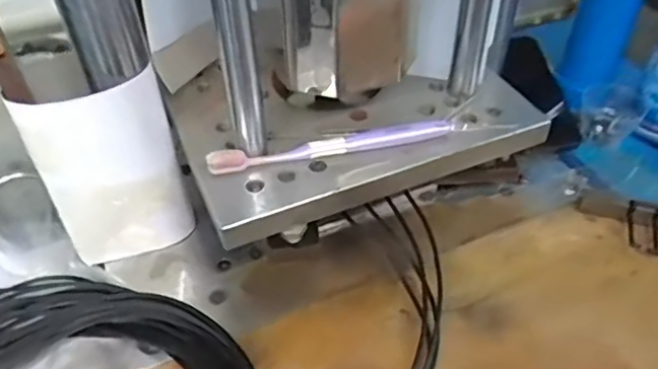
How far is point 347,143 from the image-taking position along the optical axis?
439 millimetres

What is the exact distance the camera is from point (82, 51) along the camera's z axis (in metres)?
0.40

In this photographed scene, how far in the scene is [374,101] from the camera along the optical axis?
0.49 metres

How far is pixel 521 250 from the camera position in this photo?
0.53 m

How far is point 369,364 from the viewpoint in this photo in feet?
1.46

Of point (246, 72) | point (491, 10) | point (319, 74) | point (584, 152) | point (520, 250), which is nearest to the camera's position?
point (246, 72)

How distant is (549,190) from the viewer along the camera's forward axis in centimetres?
58.5

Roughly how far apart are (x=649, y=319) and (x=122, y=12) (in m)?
0.47

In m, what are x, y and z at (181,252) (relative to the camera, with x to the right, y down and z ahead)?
(-0.133, 0.062, 0.519)

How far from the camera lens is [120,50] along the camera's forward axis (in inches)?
16.02

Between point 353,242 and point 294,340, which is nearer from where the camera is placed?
point 294,340

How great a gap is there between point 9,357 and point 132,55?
27.4 centimetres

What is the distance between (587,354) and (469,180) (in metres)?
0.19

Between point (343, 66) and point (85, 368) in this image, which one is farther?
point (85, 368)

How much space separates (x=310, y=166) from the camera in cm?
43.3

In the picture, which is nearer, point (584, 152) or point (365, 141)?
point (365, 141)

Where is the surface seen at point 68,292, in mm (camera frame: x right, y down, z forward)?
(-220, 91, 487)

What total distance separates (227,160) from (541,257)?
0.30 metres

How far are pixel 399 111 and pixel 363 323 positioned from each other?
0.594 ft

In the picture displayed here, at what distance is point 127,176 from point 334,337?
8.34 inches

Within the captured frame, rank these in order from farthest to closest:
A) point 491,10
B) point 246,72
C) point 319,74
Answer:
point 491,10 → point 319,74 → point 246,72

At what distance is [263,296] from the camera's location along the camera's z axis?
0.49m

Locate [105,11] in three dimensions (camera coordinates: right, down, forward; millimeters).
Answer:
(-150, -116, 386)
